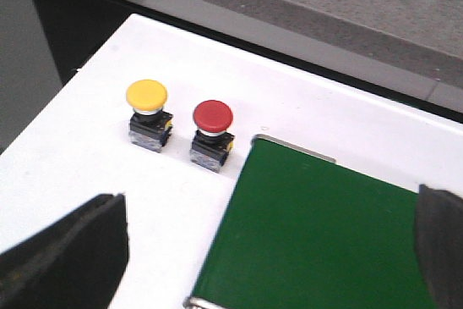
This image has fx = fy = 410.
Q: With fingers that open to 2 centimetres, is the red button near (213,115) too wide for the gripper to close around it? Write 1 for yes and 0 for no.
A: 1
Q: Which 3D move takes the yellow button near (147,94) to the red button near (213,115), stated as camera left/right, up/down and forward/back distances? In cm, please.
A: 6.3 to the right, 2.0 down and 0.4 back
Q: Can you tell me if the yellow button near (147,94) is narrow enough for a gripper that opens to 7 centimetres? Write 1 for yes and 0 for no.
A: 1
